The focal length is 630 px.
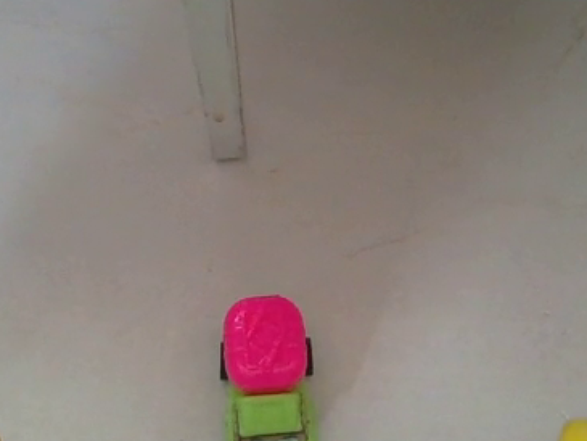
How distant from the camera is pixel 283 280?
0.758 feet

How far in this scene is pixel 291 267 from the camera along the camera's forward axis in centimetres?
23.3

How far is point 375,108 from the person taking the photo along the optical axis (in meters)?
0.26

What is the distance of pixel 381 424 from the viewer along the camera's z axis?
0.709ft

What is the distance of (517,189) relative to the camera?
0.809 feet

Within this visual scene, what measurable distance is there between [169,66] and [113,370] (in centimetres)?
12.3

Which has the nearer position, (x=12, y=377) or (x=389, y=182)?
(x=12, y=377)

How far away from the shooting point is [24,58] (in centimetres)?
25.7

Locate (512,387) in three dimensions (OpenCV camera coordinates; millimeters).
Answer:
(76, 58, 222)

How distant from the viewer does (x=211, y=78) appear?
18.9 cm

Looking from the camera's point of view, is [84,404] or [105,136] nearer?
[84,404]

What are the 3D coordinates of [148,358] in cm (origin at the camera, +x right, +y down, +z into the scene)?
(-5.1, 4.8, 22.0)

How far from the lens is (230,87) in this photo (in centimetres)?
19.6

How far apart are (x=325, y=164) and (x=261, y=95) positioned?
0.04 meters

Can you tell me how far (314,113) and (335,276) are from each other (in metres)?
0.07

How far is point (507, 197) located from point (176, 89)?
0.14 meters
